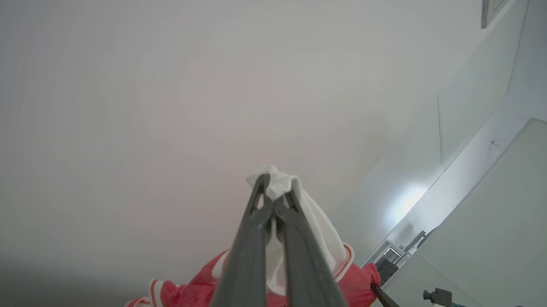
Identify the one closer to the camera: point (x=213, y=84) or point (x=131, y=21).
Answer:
Point (x=131, y=21).
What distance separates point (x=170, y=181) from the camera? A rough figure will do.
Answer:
Around 13 in.
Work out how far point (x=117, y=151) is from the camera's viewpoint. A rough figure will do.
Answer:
Around 11 in.
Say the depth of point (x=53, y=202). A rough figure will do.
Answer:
Around 10 in.
